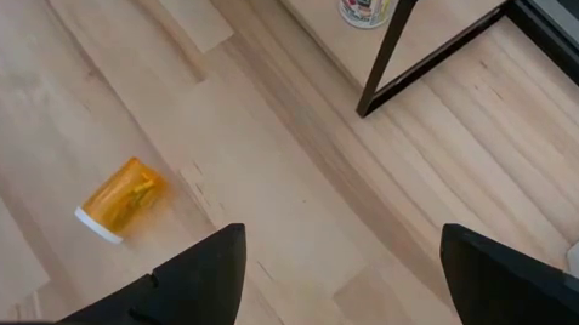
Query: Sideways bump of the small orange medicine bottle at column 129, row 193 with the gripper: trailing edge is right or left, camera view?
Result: right
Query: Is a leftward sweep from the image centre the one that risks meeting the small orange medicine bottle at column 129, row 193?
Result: yes
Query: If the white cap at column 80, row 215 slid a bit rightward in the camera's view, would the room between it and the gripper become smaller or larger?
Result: smaller
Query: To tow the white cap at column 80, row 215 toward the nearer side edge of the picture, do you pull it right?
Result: no
